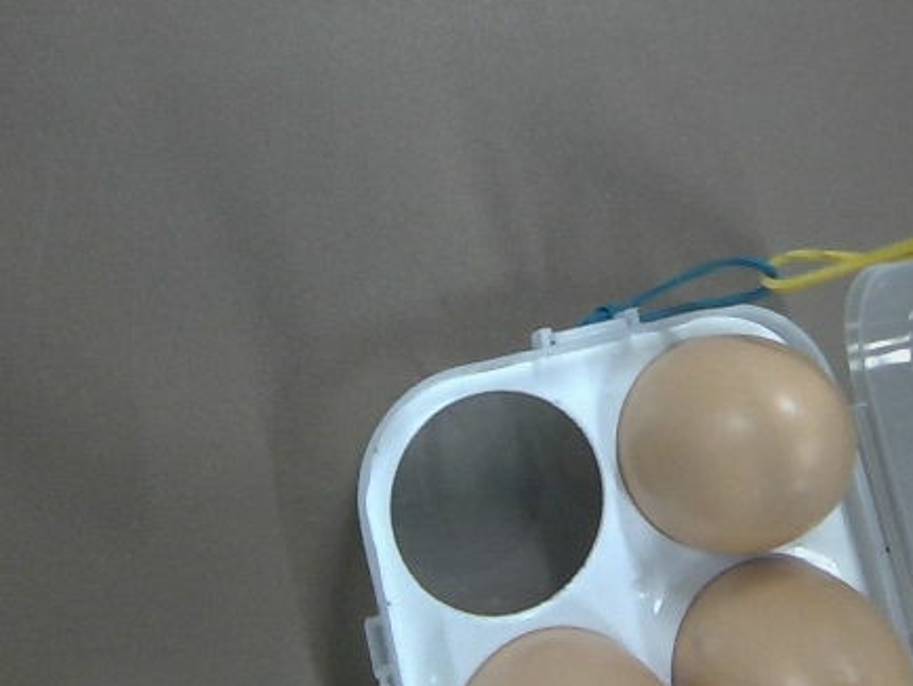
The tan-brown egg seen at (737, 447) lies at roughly 185 mm from the camera.
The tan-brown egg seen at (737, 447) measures 46 mm across.
